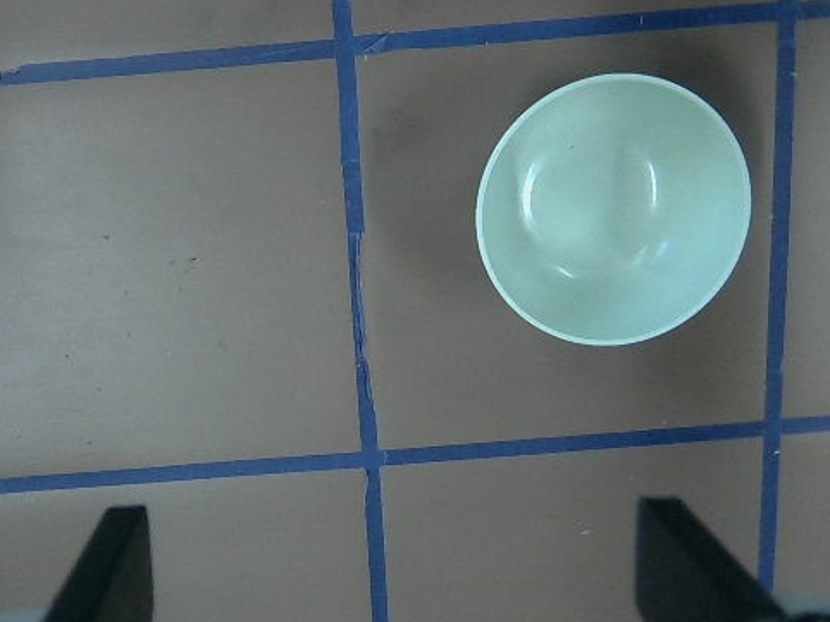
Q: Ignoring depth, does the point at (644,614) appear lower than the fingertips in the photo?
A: yes
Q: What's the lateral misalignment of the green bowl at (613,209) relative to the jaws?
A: right: 14.4 cm
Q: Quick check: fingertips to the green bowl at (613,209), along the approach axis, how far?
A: 28.7 cm
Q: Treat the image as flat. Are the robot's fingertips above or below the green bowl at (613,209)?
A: below
